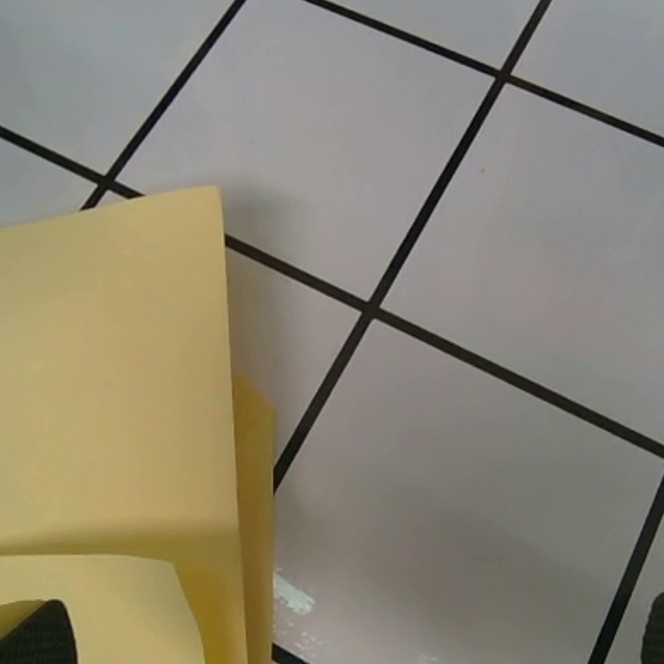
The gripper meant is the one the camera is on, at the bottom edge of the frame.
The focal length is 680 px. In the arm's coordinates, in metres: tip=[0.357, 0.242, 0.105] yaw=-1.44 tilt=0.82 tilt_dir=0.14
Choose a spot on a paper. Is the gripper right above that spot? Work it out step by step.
Paper: pixel (81, 379)
Spot straight below the gripper: (362, 634)
Gap right in the picture ≈ -0.080 m
Gap up in the picture ≈ 0.070 m
Picture right, in the arm's axes = (cos(yaw), sin(yaw)) = (cos(-1.44), sin(-1.44)) = (0.130, -0.991)
Picture up, in the arm's axes = (-sin(yaw), cos(yaw)) = (0.991, 0.130)
Move = gap right · picture right + gap up · picture up = -0.080 · (0.130, -0.991) + 0.070 · (0.991, 0.130) = (0.059, 0.088) m
Target = tip + move = (0.357, 0.242) + (0.059, 0.088) = (0.416, 0.330) m
Length of the move = √(0.059² + 0.088²) = 0.106 m
Lined up (within 0.02 m)? 0.106 ≥ 0.02, so no
